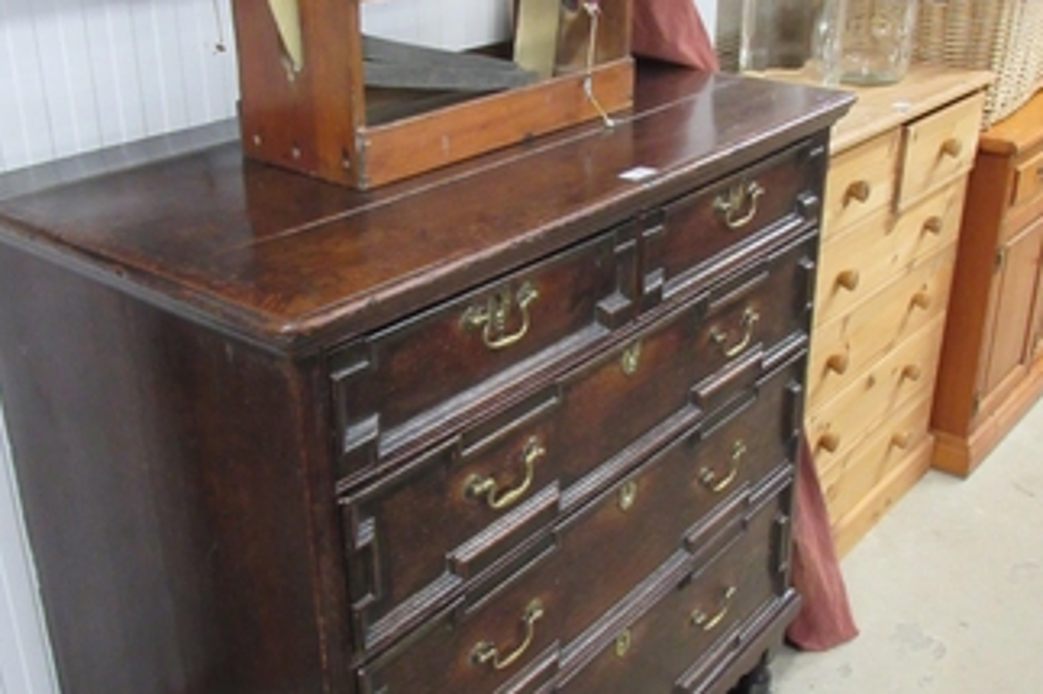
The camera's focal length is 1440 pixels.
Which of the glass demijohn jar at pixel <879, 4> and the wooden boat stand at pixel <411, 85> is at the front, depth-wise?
wooden boat stand
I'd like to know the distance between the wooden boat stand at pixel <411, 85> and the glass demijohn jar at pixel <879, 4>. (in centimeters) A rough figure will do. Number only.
137
